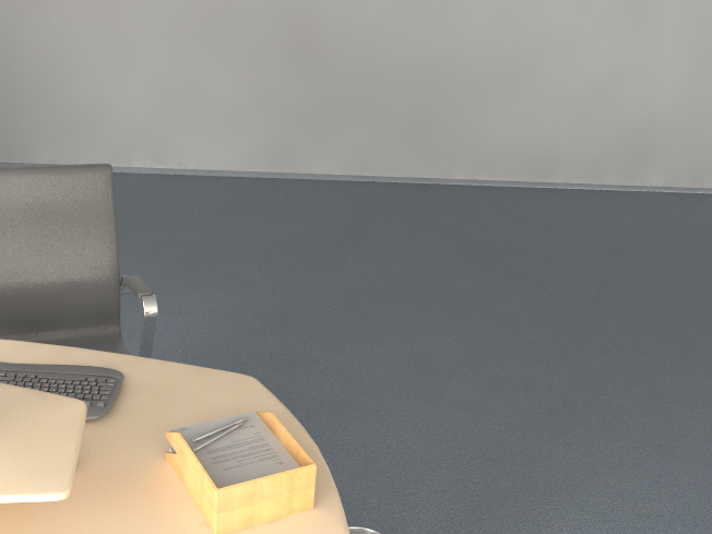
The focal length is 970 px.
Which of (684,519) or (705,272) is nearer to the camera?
(684,519)

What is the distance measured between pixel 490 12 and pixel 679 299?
2287 mm

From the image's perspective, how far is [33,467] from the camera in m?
1.92

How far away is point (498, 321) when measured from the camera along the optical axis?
15.5ft

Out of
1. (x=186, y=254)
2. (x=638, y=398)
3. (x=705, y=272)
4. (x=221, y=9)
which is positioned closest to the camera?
(x=638, y=398)

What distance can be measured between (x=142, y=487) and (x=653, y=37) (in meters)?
5.34

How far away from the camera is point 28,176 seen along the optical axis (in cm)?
305

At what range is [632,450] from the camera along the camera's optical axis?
3.75 m

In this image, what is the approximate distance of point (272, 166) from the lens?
21.1 ft

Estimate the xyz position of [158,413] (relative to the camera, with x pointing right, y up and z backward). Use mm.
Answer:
(-485, -361, -2417)

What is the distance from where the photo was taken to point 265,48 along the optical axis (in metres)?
6.11

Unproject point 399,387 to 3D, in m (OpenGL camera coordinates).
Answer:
(0.18, -0.50, -4.06)

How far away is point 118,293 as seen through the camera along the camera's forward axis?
3.20 meters

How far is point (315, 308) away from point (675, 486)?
1.90m

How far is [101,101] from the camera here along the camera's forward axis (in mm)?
6107

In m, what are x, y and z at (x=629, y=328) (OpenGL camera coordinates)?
(1.36, -0.30, -4.76)

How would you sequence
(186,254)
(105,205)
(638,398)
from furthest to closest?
(186,254) → (638,398) → (105,205)

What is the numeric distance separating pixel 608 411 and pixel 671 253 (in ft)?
6.72

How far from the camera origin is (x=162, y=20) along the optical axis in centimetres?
596

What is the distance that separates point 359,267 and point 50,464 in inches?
131

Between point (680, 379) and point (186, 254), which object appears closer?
point (680, 379)

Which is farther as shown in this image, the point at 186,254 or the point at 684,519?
the point at 186,254

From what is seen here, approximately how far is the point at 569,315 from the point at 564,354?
44cm
